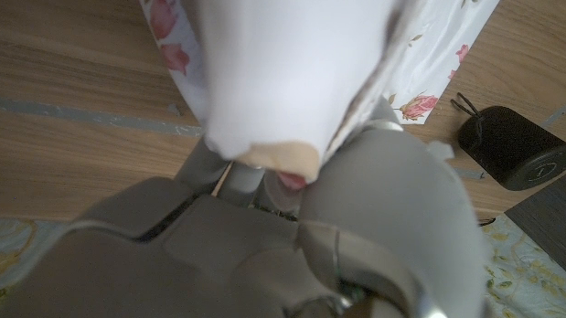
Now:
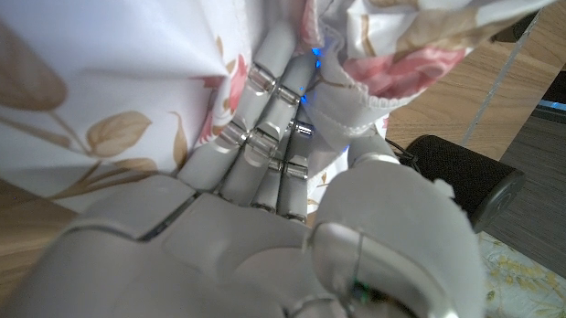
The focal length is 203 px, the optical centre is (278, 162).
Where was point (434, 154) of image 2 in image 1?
[501, 122]
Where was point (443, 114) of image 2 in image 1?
[526, 91]
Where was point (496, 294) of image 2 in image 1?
[512, 285]
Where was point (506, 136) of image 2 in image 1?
out of view
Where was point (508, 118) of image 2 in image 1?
out of view
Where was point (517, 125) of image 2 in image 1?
out of view
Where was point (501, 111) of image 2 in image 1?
out of view
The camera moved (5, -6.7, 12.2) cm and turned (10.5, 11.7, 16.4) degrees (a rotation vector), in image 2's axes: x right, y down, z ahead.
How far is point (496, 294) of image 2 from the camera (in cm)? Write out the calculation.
In image 1: (512, 285)
Lens distortion: small, but non-square pixels can throw off triangulation
Depth by eye ≈ 51.6 cm
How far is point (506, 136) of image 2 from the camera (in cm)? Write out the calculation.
In image 1: out of view, so can't triangulate
Depth by eye ≈ 36.7 cm
